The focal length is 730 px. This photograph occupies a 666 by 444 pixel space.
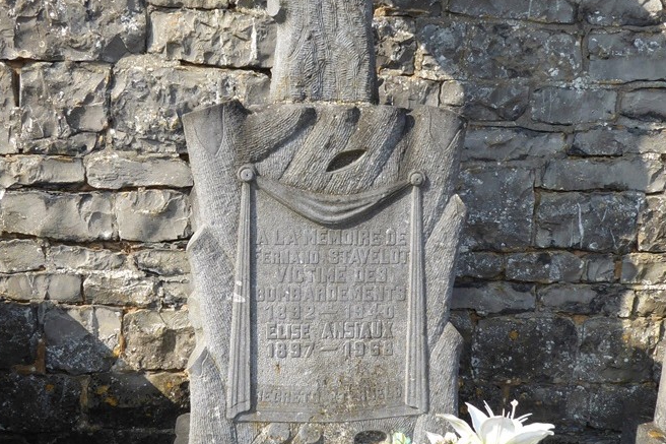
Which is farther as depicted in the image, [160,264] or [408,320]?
[160,264]

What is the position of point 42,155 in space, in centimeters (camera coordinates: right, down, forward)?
(-128, -29, 323)

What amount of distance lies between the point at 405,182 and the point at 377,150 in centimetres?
15

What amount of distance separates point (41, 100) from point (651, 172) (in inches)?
112

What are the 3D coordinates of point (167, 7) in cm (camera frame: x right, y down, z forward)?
(-73, -93, 326)

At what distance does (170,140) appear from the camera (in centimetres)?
329

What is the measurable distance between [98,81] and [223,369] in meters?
1.48

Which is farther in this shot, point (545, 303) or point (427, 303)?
point (545, 303)

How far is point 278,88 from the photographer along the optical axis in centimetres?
258

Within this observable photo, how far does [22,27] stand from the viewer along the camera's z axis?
3.18 meters

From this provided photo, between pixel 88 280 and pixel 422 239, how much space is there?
1612 millimetres

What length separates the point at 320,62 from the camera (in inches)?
101

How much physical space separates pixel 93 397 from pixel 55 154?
1.13 metres

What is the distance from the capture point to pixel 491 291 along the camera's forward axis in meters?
3.59

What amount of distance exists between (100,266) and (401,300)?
149cm

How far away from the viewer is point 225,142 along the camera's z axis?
245 centimetres

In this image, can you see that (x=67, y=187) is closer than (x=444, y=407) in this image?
No

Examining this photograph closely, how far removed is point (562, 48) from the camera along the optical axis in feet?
11.4

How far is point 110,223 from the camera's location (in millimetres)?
3297

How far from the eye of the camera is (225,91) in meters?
3.30

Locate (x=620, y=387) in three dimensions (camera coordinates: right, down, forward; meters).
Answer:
(1.46, 0.84, 3.71)
